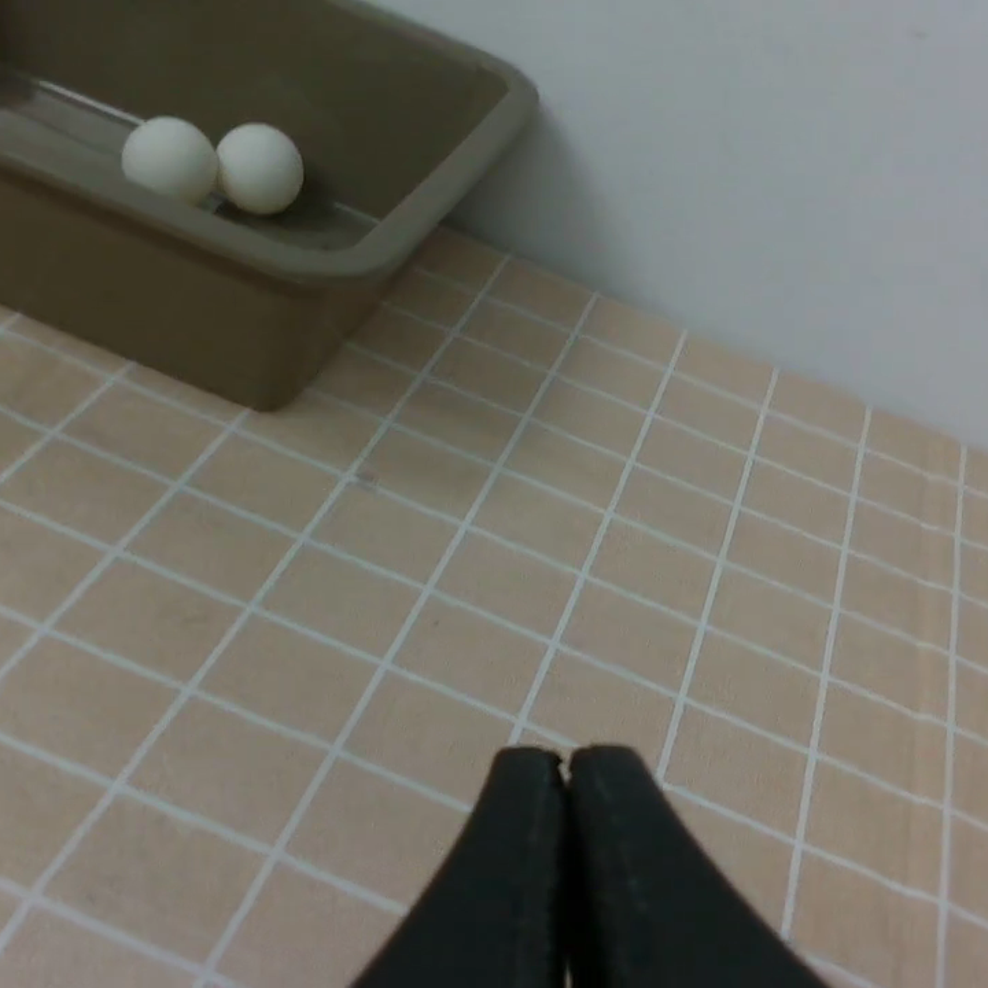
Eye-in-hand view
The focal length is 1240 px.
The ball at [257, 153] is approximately 0.037 metres in width.
